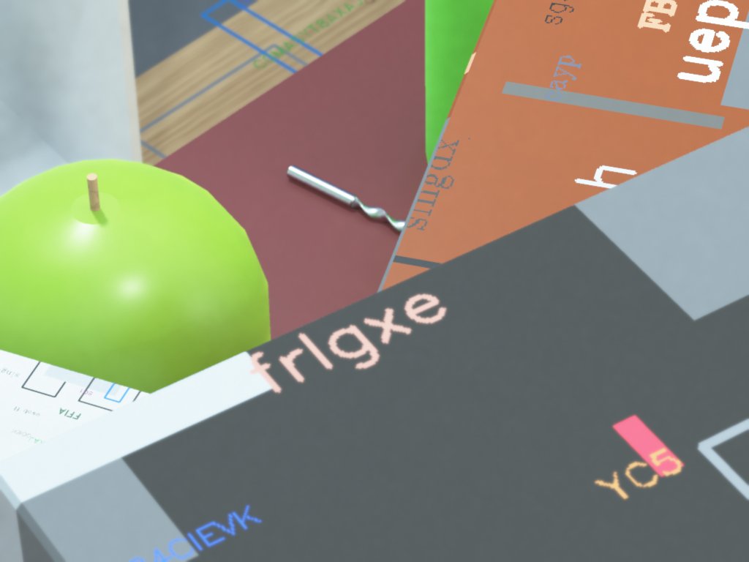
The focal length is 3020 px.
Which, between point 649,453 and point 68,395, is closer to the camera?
point 649,453

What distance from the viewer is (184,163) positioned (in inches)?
34.06

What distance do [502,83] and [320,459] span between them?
215mm

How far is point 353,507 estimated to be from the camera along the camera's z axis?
0.343 metres

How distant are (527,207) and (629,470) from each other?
18.5 centimetres

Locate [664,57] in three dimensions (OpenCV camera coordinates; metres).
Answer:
(0.054, -0.041, 0.558)

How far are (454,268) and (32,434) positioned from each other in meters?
0.326

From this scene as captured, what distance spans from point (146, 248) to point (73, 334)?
2.8 cm

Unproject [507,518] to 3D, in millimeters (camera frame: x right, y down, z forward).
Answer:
(15, 27, 342)

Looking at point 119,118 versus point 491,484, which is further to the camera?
point 119,118

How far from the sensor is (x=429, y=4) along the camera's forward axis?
2.690 feet

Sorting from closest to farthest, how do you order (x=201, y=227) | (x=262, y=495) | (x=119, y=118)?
(x=262, y=495)
(x=201, y=227)
(x=119, y=118)

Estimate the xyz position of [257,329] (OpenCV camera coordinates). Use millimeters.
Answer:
(-29, 12, 748)

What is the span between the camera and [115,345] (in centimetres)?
72.3

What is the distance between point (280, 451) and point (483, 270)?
3.9 centimetres

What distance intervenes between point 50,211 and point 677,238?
381mm

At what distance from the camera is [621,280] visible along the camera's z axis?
370 mm

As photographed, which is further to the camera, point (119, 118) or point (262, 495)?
point (119, 118)

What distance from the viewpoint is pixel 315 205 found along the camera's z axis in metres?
0.851

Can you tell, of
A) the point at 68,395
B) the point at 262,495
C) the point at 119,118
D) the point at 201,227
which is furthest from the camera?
the point at 119,118

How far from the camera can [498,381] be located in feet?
1.173

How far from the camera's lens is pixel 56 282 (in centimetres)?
72.5

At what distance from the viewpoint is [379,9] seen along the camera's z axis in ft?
6.846
